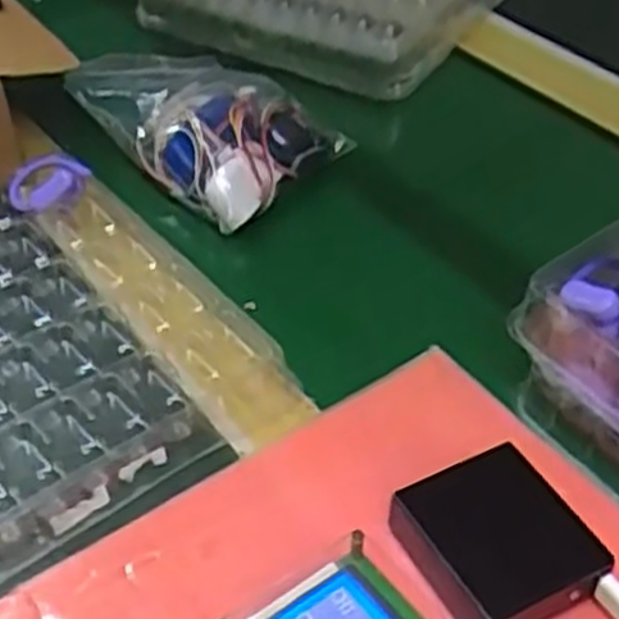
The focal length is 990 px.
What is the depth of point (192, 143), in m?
0.654
